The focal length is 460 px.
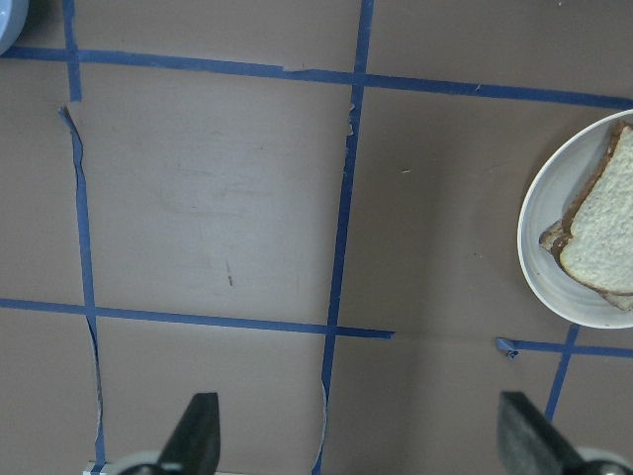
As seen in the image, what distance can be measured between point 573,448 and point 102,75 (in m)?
0.414

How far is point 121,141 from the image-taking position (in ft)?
1.323

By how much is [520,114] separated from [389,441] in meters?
0.358

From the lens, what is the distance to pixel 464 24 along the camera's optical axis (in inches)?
14.63

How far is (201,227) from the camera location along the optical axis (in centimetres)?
42.7

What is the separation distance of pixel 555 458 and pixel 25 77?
0.454 m

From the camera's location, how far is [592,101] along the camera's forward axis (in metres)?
0.390

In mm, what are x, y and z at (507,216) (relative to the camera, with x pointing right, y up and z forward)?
(174, 21, 422)

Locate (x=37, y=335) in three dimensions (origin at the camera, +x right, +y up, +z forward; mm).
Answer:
(-286, -98, 464)

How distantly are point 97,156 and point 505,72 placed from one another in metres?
0.360

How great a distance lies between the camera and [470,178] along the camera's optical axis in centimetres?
41.1

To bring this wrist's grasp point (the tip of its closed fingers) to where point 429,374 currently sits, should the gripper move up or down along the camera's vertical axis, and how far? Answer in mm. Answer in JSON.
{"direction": "down", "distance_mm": 82}

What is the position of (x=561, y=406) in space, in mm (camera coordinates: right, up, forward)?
(256, -176, 484)

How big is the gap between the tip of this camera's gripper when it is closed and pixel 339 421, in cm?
36.0

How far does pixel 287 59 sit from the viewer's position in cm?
38.1

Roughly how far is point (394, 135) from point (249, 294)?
20.2cm

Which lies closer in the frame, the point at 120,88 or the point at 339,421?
the point at 120,88

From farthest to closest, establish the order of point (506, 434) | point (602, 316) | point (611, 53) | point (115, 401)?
point (115, 401)
point (602, 316)
point (611, 53)
point (506, 434)

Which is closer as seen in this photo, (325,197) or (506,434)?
(506,434)

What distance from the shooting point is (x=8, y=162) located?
410 mm

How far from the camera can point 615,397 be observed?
48.0cm

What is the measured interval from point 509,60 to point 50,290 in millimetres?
470

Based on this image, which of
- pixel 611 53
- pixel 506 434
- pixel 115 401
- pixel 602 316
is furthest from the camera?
pixel 115 401

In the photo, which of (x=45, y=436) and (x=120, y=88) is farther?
(x=45, y=436)

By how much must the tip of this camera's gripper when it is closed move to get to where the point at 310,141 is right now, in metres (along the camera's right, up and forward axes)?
(-0.020, 0.144, 0.241)

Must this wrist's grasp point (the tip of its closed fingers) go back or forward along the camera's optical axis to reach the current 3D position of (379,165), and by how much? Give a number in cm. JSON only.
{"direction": "forward", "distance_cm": 24.8}

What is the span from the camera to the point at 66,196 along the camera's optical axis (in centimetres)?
41.9
